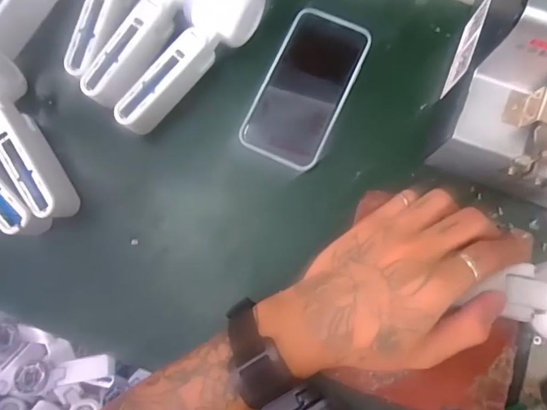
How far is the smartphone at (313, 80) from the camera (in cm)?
38.8
